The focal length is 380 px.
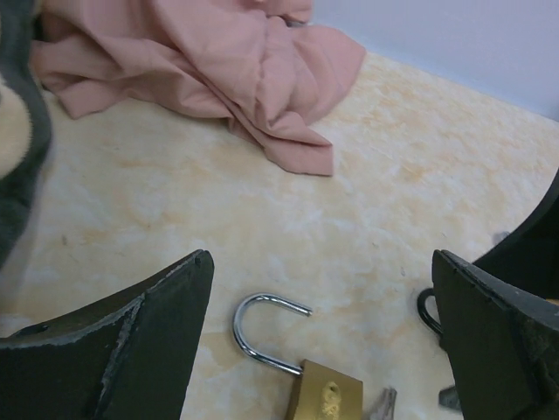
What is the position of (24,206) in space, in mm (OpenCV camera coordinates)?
(-144, -2, 231)

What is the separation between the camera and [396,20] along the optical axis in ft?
1.944

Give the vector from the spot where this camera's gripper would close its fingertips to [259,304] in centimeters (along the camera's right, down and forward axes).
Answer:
(-3.1, 5.5, 15.1)

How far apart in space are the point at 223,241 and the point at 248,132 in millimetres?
124

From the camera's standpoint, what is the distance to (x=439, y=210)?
1.454 ft

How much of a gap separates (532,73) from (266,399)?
2.552 feet

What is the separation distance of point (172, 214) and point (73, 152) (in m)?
0.090

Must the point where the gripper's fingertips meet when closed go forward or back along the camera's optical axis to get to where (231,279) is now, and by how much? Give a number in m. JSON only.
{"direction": "forward", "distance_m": 0.154}

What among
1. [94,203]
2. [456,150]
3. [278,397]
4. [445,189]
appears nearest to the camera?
[278,397]

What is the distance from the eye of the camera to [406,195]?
0.435 metres

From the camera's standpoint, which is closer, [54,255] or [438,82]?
[54,255]

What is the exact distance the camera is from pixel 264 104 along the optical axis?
1.095ft

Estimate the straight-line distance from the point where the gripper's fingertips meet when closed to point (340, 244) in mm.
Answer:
216

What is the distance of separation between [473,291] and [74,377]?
9.6 centimetres

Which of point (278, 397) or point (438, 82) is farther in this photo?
point (438, 82)

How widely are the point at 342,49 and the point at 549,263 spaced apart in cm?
39.8

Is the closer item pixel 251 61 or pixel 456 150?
pixel 251 61

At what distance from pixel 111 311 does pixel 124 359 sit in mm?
11

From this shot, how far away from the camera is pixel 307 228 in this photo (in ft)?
1.169

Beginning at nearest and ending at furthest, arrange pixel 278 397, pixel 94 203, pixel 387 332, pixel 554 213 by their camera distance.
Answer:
pixel 554 213, pixel 278 397, pixel 94 203, pixel 387 332

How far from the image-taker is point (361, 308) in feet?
1.078

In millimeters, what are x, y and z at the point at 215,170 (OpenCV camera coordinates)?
(-58, -37, 356)

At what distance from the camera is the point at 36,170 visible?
0.840 feet

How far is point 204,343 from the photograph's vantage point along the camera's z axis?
0.269 metres

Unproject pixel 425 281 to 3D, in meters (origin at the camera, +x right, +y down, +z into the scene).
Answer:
(0.150, 0.073, 0.372)

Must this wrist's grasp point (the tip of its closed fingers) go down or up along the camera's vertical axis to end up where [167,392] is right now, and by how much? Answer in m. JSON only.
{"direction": "down", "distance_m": 0.032}

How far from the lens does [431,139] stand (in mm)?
524
